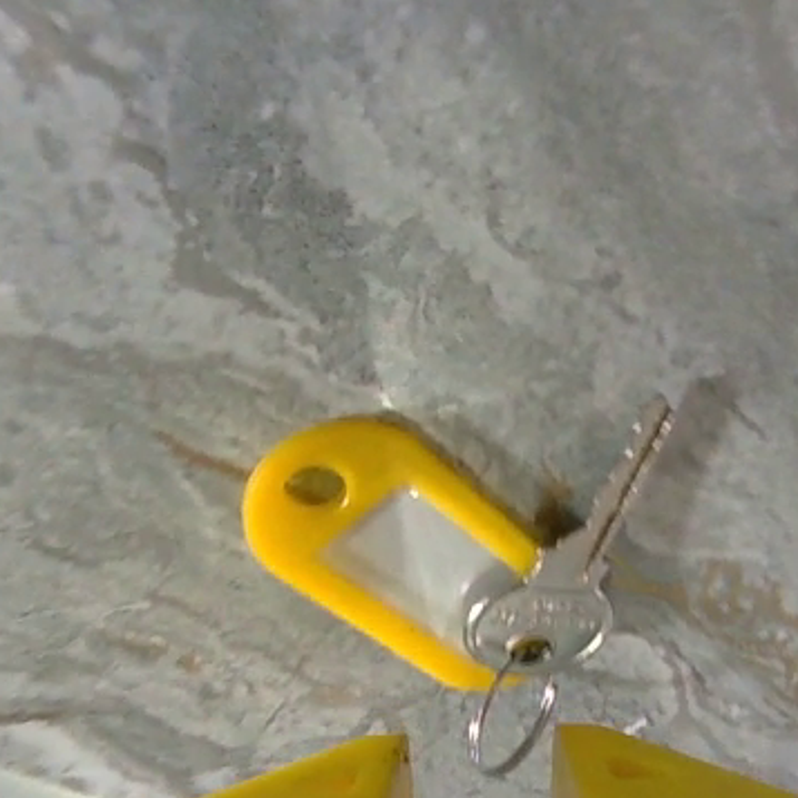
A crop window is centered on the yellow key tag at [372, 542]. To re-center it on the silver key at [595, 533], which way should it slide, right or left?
Right
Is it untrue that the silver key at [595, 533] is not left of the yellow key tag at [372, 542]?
No
